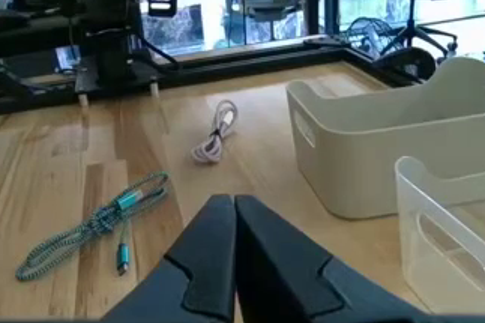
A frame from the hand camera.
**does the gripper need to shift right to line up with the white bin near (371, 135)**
yep

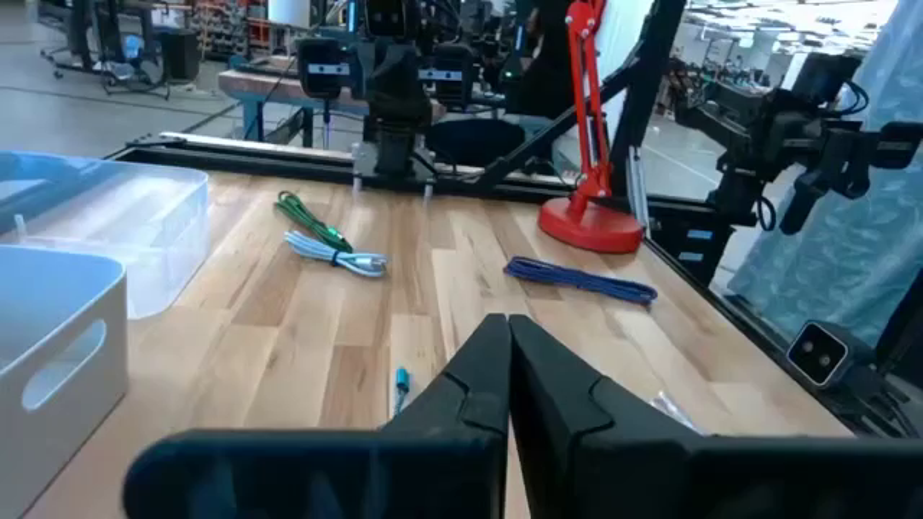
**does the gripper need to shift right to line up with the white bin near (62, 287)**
nope

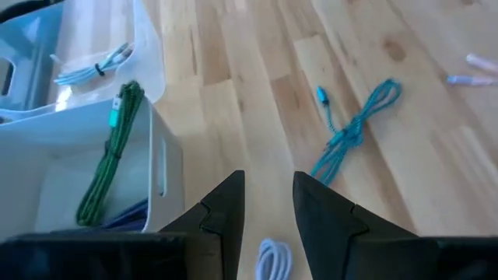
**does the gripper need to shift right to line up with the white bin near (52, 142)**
nope

